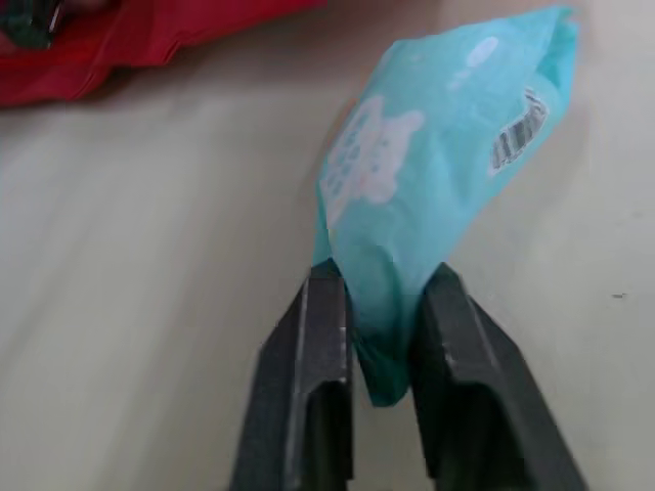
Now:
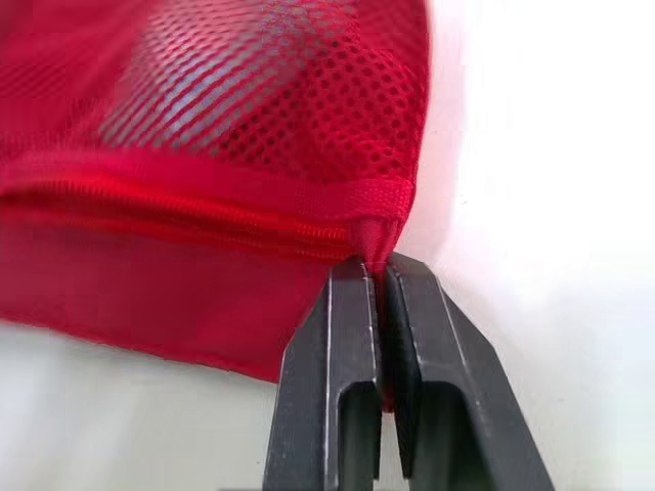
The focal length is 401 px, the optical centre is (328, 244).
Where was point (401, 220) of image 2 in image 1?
moved
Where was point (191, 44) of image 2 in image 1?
out of view
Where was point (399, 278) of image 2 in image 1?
on the gripper
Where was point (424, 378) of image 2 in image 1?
on the gripper
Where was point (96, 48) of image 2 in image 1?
out of view
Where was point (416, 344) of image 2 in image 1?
on the gripper
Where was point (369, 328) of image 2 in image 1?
on the gripper
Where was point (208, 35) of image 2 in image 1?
out of view
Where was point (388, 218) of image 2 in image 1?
moved
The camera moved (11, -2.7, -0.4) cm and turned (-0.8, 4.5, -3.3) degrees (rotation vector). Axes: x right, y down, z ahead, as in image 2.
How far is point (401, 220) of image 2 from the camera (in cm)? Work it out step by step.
Match in image 1: it moved, so can't triangulate
Estimated depth ~ 8.8 cm
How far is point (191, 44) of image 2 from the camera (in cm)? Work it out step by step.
Match in image 1: out of view, so can't triangulate
Estimated depth ~ 11.5 cm
